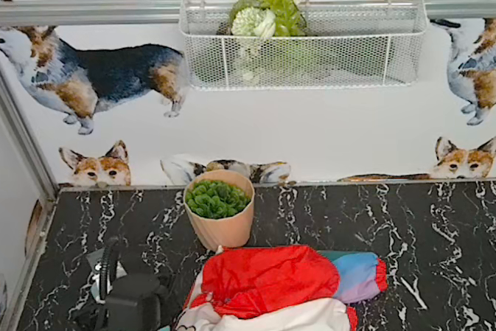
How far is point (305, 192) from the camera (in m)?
1.231
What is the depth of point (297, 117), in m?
1.170
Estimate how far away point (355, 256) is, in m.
1.084
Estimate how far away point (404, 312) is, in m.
1.029
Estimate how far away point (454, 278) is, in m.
1.076
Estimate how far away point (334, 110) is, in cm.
114.4
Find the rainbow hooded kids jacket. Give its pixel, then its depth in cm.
(256, 317), 92.3 cm
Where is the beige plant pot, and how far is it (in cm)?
(217, 234), 105.4 cm
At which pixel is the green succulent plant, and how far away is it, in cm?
(210, 200), 104.2 cm
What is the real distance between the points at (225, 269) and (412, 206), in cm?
44.3
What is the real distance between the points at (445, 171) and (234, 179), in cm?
49.7
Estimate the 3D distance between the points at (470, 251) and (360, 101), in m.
0.382
